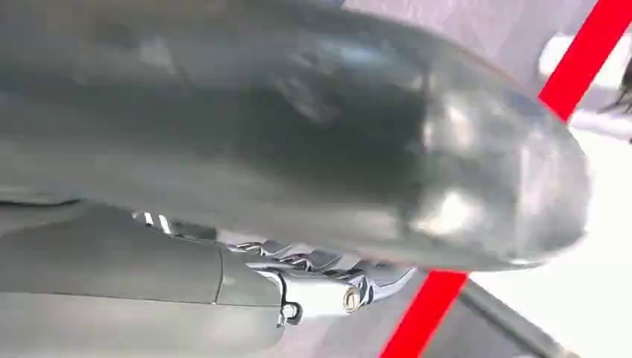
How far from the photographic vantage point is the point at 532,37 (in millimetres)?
1733

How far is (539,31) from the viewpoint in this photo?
5.729ft

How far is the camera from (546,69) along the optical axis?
1.907 m
